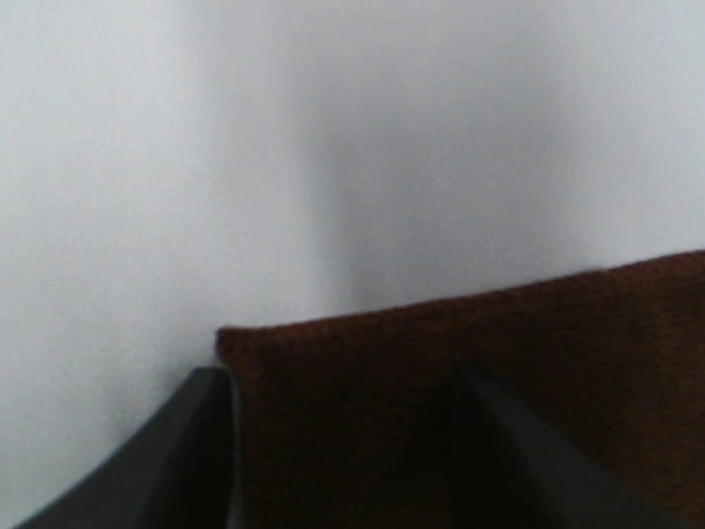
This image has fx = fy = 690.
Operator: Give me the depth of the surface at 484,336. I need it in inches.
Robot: Approx. 5.1in
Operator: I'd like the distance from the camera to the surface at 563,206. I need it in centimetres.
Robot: Approx. 13.4cm
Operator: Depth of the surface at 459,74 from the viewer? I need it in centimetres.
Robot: Approx. 13.5cm
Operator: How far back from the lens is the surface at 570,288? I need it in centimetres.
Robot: Approx. 12.9cm
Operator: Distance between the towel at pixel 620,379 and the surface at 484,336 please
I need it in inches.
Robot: Approx. 1.0in
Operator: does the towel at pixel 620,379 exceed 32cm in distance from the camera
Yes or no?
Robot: No
